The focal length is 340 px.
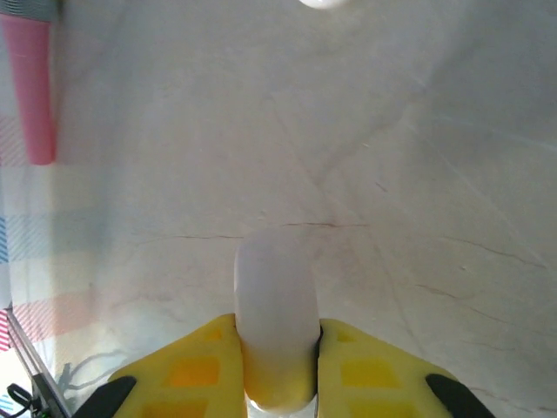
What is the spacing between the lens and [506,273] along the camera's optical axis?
0.090 meters

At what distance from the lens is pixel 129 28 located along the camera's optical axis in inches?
8.48

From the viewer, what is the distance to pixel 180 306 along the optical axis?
0.203 m

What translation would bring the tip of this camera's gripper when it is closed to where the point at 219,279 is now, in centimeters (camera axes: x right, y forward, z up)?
(-2.9, 8.2, 0.0)

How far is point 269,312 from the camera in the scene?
0.075m

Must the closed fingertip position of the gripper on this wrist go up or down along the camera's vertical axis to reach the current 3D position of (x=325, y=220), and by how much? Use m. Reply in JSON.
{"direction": "up", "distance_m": 0.031}

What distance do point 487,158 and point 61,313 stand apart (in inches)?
17.19

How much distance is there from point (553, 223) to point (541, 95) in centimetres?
3.1

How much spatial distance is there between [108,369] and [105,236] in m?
0.122

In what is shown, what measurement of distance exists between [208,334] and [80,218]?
0.280 metres

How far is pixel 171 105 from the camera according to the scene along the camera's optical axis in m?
0.191

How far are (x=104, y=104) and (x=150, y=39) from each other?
7.6cm

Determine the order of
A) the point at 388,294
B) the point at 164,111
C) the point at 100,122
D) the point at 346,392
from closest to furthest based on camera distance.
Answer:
the point at 346,392 < the point at 388,294 < the point at 164,111 < the point at 100,122

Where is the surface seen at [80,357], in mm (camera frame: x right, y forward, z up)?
(-200, 349, -152)

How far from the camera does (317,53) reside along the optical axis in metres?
0.123

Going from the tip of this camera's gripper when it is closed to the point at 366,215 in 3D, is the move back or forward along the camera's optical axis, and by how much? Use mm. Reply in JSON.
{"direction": "forward", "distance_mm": 23}

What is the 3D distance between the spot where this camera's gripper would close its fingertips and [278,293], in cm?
2.3

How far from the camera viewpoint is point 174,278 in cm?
20.5

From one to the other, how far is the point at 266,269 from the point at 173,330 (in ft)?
0.521

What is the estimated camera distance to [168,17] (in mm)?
185

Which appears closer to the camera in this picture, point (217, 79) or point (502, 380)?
point (502, 380)

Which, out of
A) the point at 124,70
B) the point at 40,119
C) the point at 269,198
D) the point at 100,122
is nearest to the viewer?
the point at 269,198

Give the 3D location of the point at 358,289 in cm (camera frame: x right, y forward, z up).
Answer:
(3.0, 12.0, -2.8)

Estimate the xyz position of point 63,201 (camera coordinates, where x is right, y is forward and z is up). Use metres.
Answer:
(-0.210, 0.338, 0.009)

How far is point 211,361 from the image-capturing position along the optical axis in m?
0.070

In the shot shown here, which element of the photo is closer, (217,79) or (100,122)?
(217,79)

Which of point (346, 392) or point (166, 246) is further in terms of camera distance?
point (166, 246)
